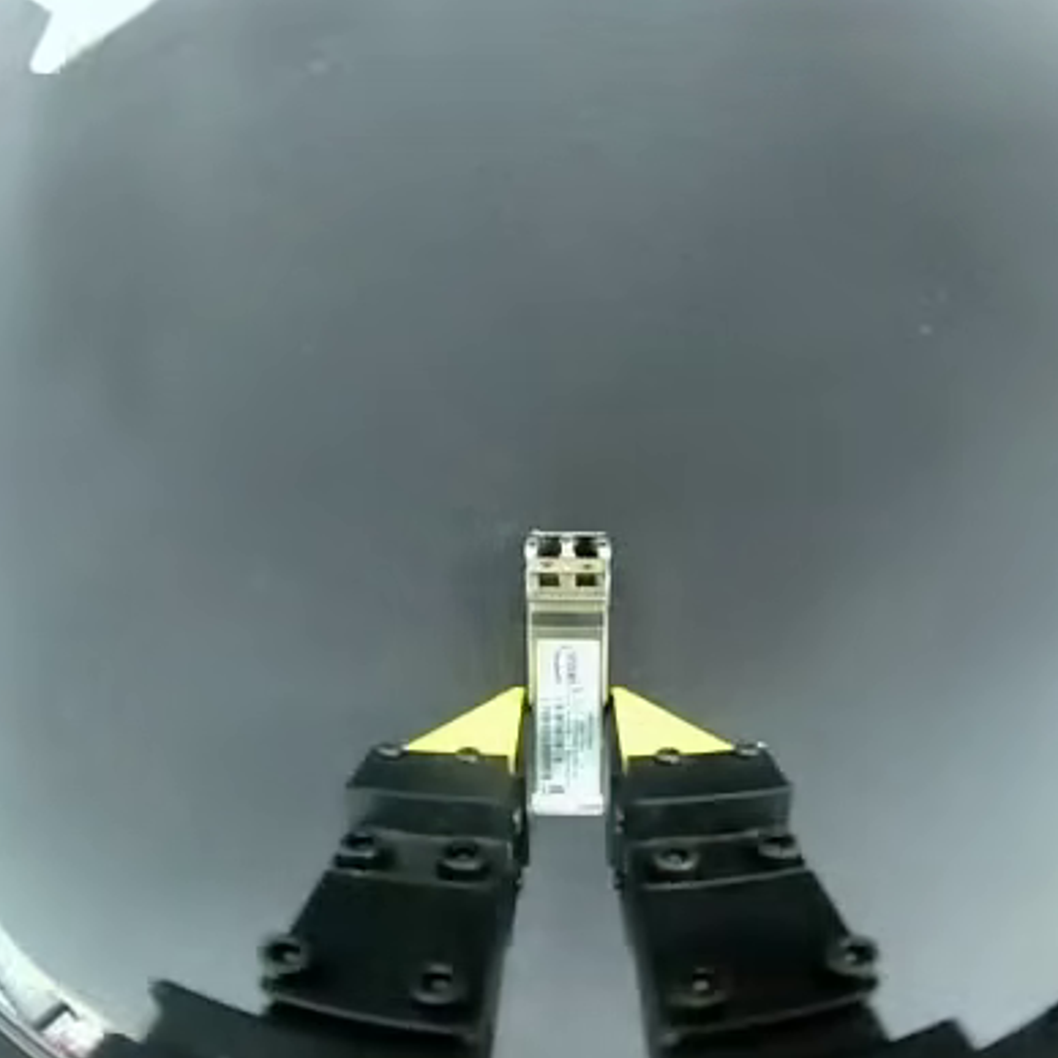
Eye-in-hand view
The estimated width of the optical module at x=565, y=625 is 0.6 in.
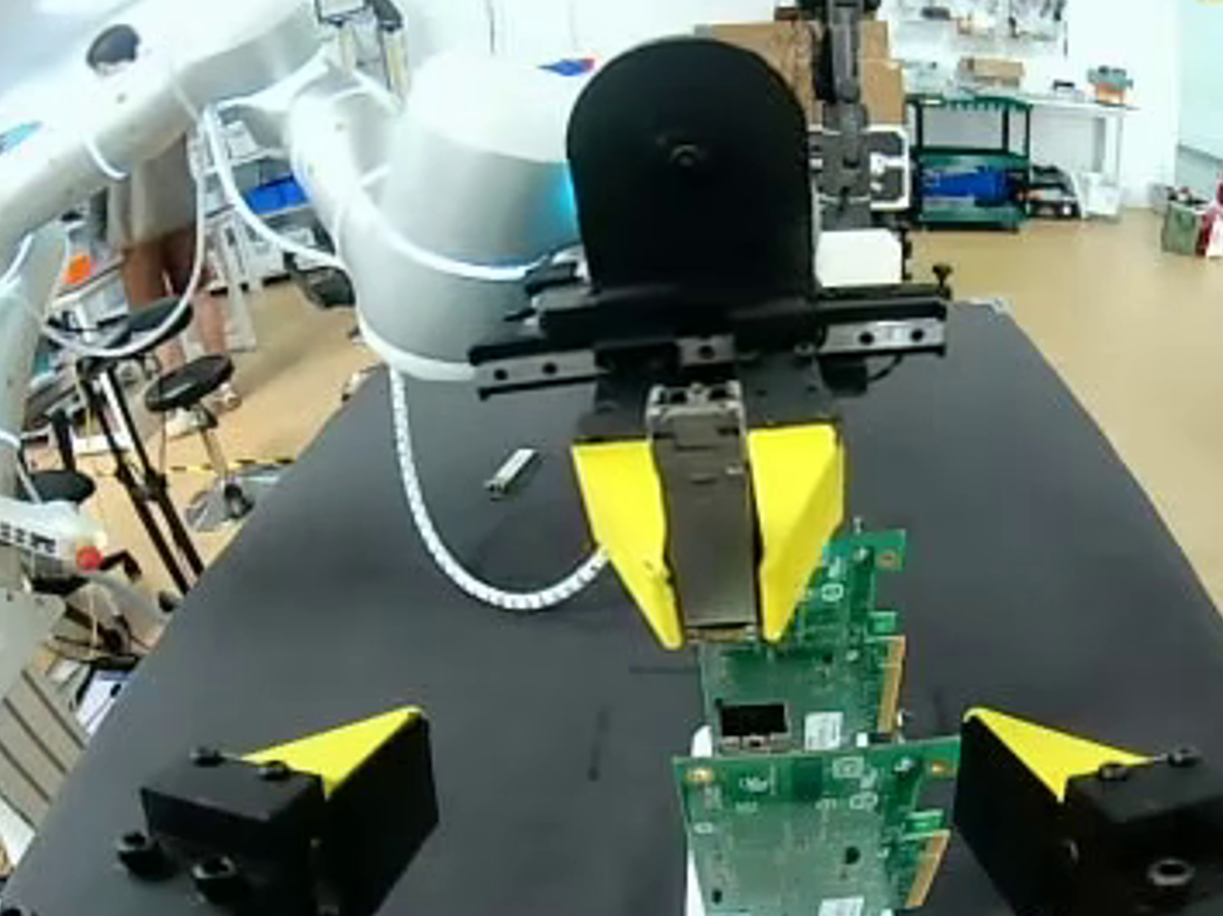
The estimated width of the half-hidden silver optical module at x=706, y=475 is 0.6 in.
